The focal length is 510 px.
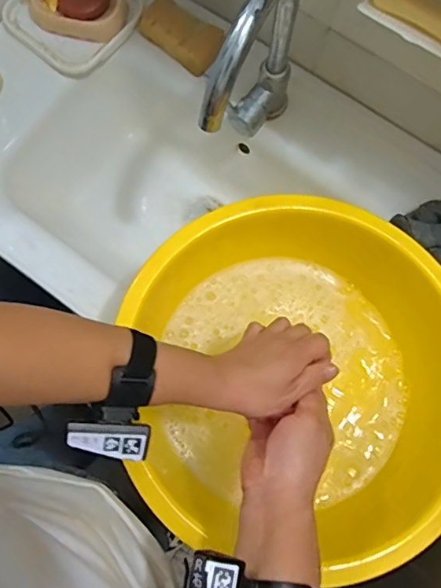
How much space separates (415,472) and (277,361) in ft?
0.719

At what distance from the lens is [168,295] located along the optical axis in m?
0.585

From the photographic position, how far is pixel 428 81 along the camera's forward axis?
0.640 metres

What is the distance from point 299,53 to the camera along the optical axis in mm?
686

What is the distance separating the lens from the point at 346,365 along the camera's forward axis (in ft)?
2.082

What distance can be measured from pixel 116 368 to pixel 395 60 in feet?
1.715

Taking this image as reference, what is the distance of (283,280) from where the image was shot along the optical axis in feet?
2.142

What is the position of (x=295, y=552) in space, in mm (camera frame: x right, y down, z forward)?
(53, 186, 378)

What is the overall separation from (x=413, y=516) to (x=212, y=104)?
433 mm

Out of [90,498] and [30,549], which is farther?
[90,498]

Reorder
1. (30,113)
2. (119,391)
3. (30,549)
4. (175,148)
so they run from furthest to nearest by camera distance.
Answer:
1. (175,148)
2. (30,113)
3. (119,391)
4. (30,549)

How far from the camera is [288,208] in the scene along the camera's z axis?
55.8 centimetres

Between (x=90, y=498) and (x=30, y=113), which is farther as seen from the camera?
(x=30, y=113)

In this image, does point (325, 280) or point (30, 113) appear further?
point (30, 113)

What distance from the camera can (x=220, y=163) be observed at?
78.6 cm

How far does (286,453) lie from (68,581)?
0.632 feet

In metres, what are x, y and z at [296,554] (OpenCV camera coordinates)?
(0.054, 0.187, 0.378)

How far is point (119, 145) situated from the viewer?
2.620 feet

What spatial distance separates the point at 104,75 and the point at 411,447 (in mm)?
648

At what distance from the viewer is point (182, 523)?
48.0cm

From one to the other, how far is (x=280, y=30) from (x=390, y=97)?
212 mm

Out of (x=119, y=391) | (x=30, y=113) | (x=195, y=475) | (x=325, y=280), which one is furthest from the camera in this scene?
(x=30, y=113)

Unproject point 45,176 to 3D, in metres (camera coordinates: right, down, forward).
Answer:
(-0.270, -0.182, 0.764)
